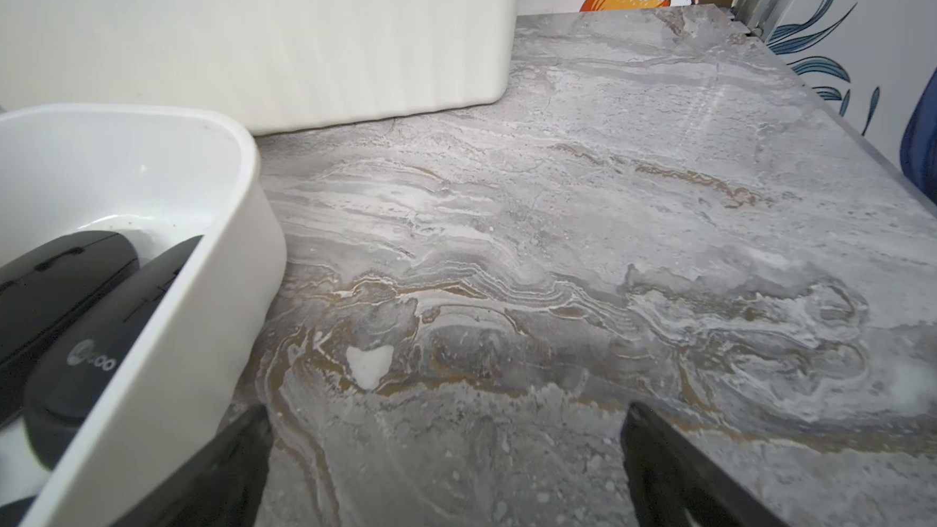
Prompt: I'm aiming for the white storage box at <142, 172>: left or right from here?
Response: Going by the photo, left.

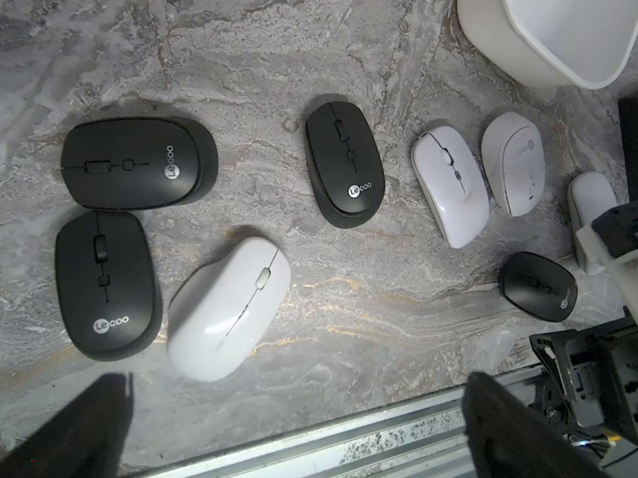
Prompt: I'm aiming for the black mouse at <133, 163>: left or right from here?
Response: Going by the photo, left.

